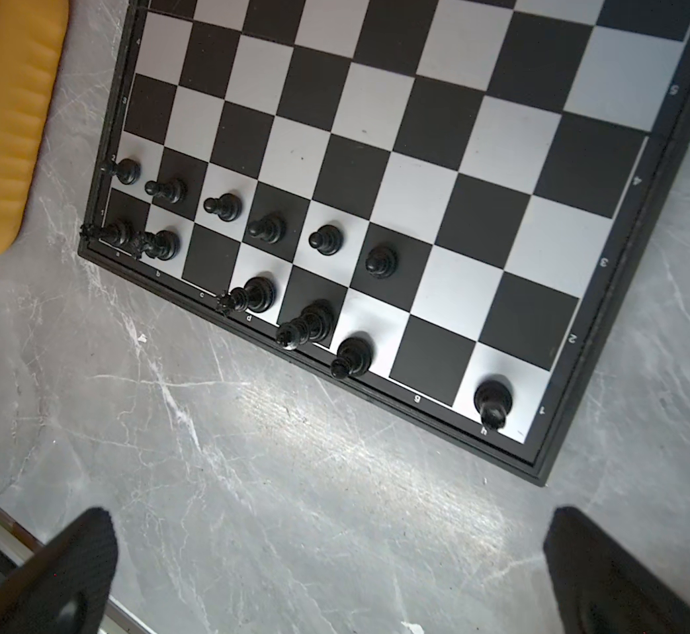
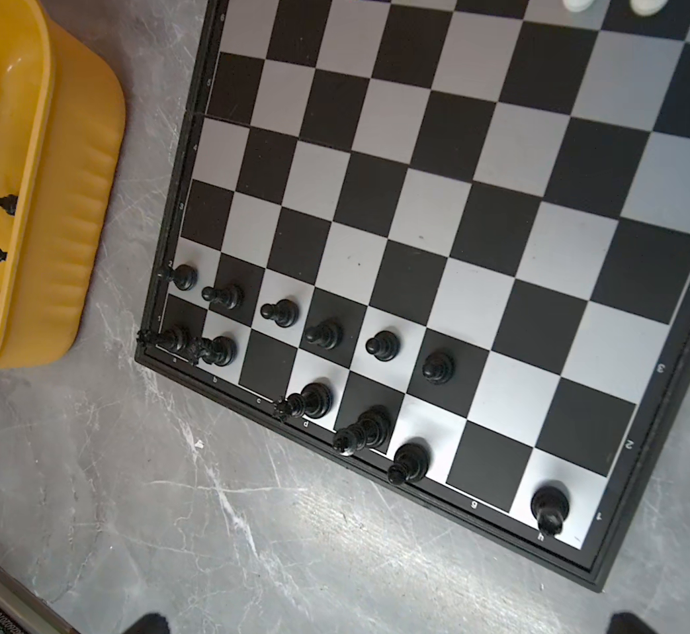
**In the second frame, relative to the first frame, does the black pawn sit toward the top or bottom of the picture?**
Bottom

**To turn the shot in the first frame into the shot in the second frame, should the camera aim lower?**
No

